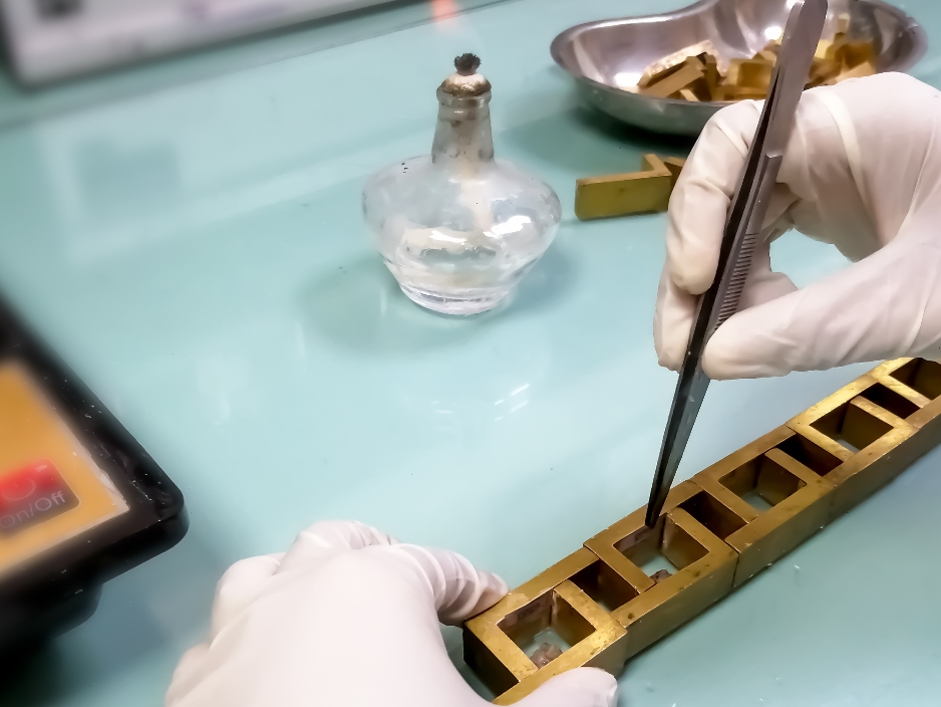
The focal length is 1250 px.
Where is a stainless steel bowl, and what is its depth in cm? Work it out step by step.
Location: (730, 36)
Endpoints: (565, 68), (908, 14)
Size in the image = √((908 − 565)² + (68 − 14)²) = 347 px
Actual size ≈ 18.9 cm
Depth = focal length × actual size ÷ size in the image = 1250 × 18.9 ÷ 347 = 68.1 cm
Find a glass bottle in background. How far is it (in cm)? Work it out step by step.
Location: (459, 209)
Endpoints: (457, 314), (462, 54)
Size in the image = √((462 − 457)² + (314 − 54)²) = 260 px
Actual size ≈ 10.4 cm
Depth = focal length × actual size ÷ size in the image = 1250 × 10.4 ÷ 260 = 50.0 cm
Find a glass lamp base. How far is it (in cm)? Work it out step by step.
Location: (454, 300)
Endpoints: (403, 291), (506, 299)
Size in the image = √((506 − 403)² + (299 − 291)²) = 103 px
Actual size ≈ 4.1 cm
Depth = focal length × actual size ÷ size in the image = 1250 × 4.1 ÷ 103 = 49.8 cm
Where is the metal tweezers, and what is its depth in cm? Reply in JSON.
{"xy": [739, 234], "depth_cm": 36.0}
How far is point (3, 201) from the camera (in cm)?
57.2
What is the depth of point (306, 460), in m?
0.438
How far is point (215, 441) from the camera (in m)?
0.445
